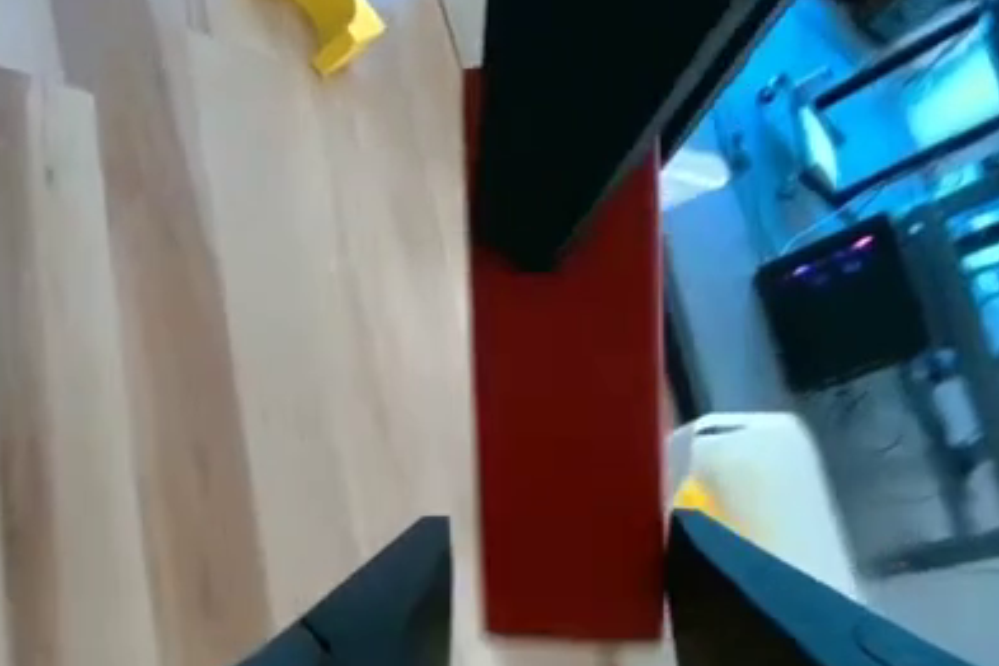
Question: Are you pointing at the red block @ column 568, row 324 closely enough that the miss is under 2 inches? (yes/no)
Answer: yes

Question: Where do I need to move, side to side and up and down, to be pointing at the yellow block @ column 326, row 1?
Answer: Go 3.6 inches to the left and 4.0 inches up.

Question: What is the depth gap between the gripper fingertips and the yellow block @ column 326, row 1, along the approach direction only?
Answer: Still 14.1 inches.

Question: How far back from the lens is the red block @ column 568, row 324?
Answer: 4.1 inches from the camera.

